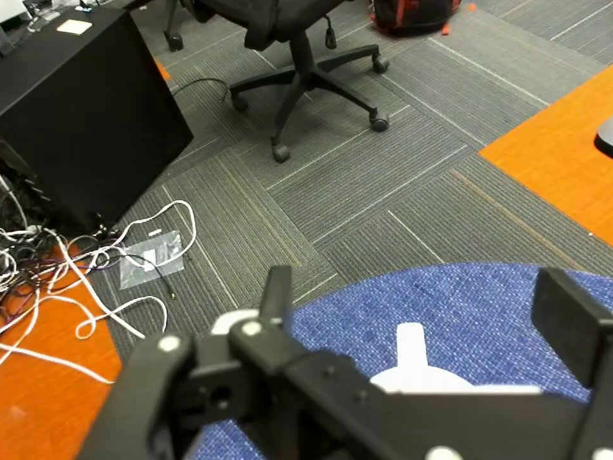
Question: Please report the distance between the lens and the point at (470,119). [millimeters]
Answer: 1435 millimeters

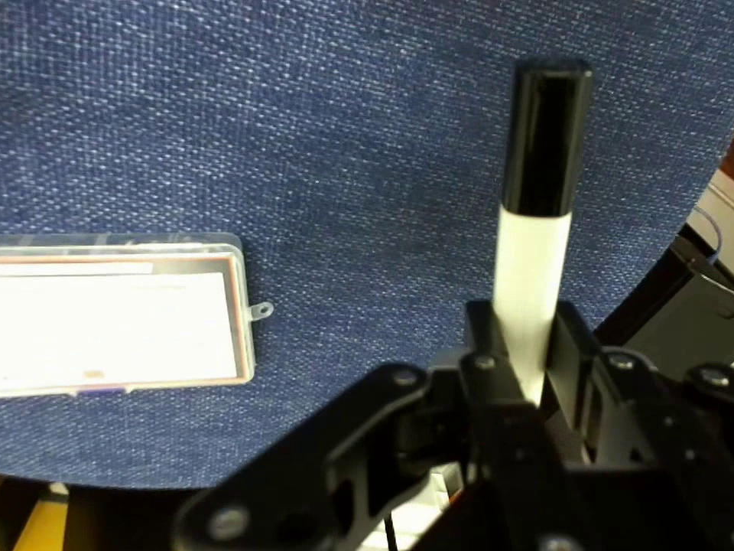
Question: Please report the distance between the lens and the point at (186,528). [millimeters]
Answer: 81 millimeters

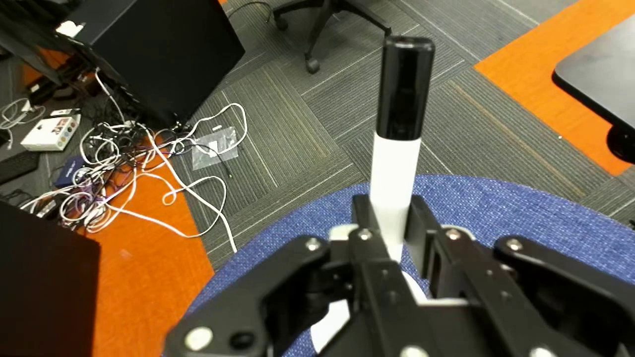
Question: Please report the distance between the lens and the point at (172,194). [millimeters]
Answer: 1283 millimeters

